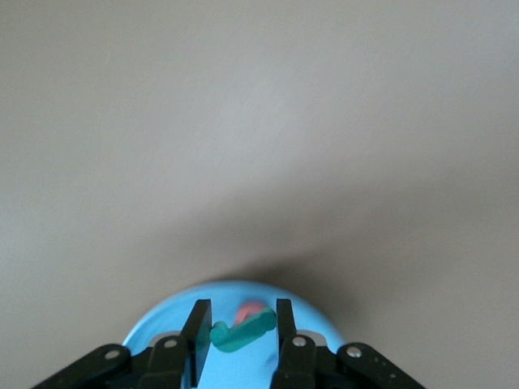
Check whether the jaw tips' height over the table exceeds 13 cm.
no
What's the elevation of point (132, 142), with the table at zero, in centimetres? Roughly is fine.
0 cm
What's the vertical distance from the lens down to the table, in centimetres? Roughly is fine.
25 cm
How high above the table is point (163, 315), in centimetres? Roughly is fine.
2 cm
